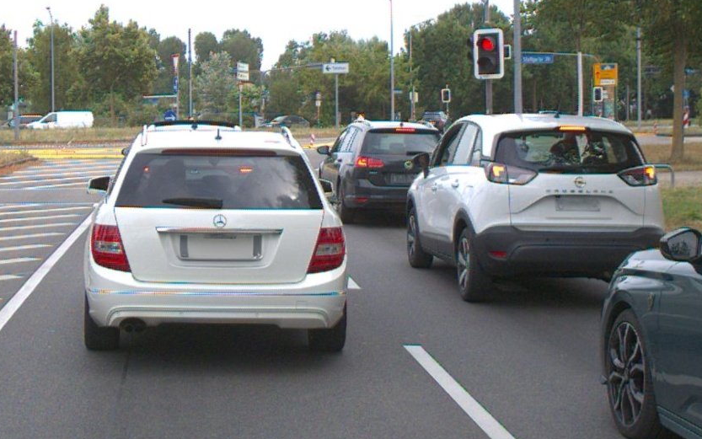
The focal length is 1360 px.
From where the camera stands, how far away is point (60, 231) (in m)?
17.6

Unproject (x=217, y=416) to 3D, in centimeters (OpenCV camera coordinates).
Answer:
(-73, 102, 741)

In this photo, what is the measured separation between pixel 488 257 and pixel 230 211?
390 cm

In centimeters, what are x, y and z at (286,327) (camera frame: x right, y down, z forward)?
(-40, 62, 832)

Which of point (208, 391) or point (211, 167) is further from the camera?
point (211, 167)

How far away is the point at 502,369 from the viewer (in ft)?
28.8

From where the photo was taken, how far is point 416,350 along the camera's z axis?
9.32m

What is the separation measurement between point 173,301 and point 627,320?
2676 mm

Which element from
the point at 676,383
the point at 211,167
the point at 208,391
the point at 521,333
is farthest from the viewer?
the point at 521,333

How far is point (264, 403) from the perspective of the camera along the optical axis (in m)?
7.61

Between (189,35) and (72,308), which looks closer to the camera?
(72,308)

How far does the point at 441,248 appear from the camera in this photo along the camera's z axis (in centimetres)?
1332

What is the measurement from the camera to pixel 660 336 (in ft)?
22.1

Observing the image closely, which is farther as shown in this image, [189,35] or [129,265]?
[189,35]

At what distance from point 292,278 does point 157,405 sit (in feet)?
4.23

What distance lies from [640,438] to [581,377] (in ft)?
5.26

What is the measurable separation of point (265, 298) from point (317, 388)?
63 centimetres

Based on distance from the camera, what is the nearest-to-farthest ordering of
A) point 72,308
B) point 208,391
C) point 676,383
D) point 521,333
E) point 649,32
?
point 676,383 < point 208,391 < point 521,333 < point 72,308 < point 649,32

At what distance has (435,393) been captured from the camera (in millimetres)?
7982

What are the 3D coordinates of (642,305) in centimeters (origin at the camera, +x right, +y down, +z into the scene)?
(144, 40, 698)

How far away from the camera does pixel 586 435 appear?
280 inches

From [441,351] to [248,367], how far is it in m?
1.44

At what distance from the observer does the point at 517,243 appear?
11532mm
